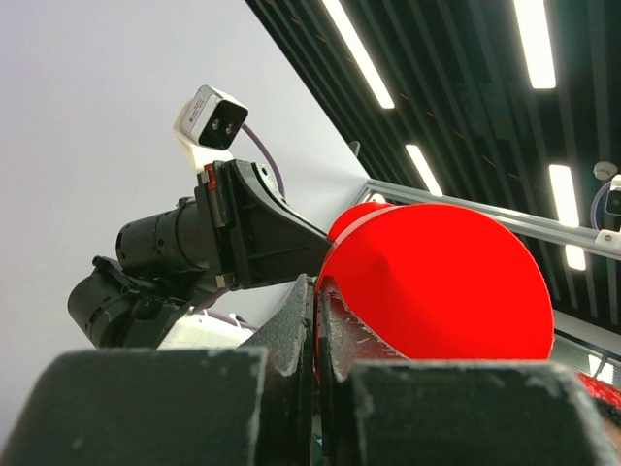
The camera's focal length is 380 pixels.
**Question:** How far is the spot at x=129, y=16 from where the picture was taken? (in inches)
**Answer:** 24 inches

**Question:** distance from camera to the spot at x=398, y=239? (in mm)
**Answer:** 137 millimetres

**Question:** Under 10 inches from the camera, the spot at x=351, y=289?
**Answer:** yes

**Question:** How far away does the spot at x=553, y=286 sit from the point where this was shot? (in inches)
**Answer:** 143 inches

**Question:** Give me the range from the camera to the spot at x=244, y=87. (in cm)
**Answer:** 77 centimetres

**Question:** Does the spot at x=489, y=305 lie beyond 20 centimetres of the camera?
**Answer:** no

